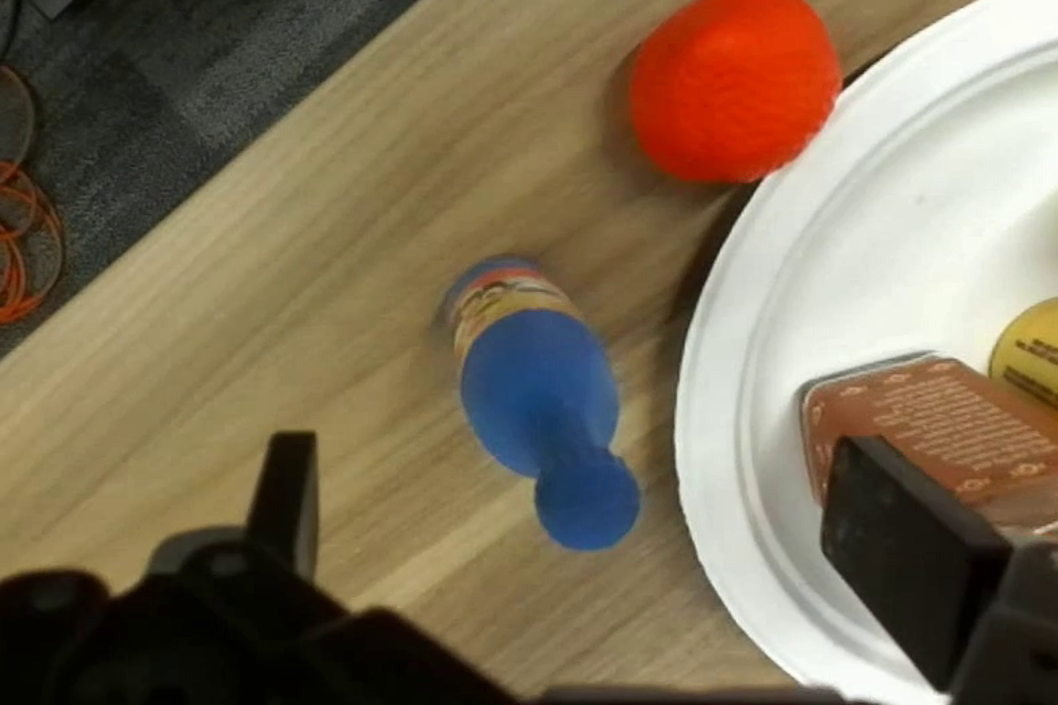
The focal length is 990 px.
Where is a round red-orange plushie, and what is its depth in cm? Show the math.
Position in the image: (736, 74)
Endpoints: (688, 4), (777, 167)
Size in the image = sqrt((777 - 688)^2 + (167 - 4)^2) = 186 px
True size: about 4.1 cm
Distance from the camera = focal length * true size / size in the image = 990 * 4.1 / 186 = 21.8 cm
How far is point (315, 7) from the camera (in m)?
1.332
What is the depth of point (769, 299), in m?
0.254
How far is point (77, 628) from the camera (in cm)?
10.2
